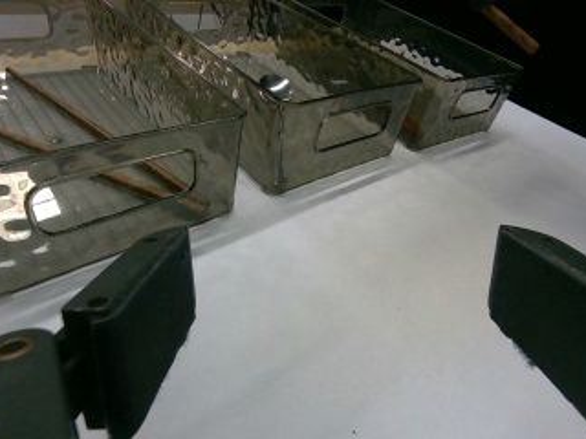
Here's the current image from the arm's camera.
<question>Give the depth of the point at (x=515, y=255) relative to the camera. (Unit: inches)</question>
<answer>About 3.5 in from the camera.</answer>
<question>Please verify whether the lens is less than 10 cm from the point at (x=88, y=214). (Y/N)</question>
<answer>N.</answer>
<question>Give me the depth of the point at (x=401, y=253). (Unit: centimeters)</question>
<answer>27.9 cm from the camera.</answer>
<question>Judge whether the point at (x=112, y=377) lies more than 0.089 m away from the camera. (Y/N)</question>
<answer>N.</answer>
